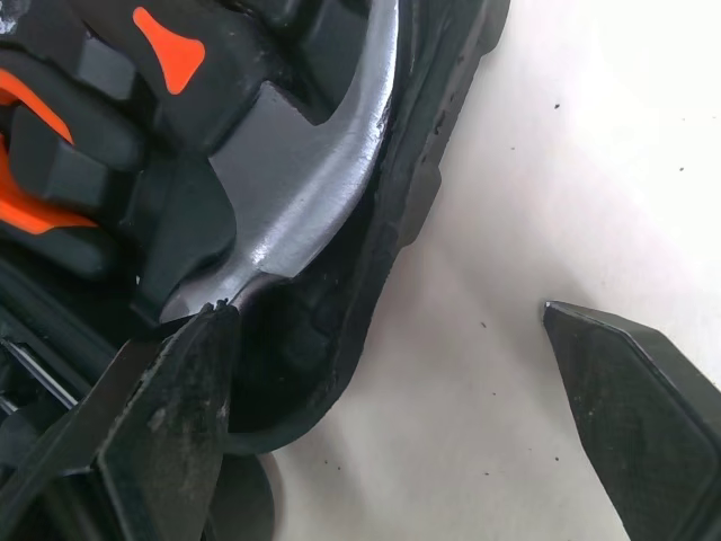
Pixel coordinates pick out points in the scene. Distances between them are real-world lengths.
Query: What's the distance between point 518,24 and point 328,227?
Result: 0.067 metres.
Query: Is it point 656,379 or point 233,250 that's closer to the camera?
Result: Point 656,379.
Query: Give the depth of point 328,227 relative to the camera.
Result: 0.090 metres.
Query: Distance of point 233,250 relative to point 124,42?
Result: 0.057 metres.
Query: Based on this photo, what's the distance between point 656,379 and point 92,290?
Result: 0.135 metres.
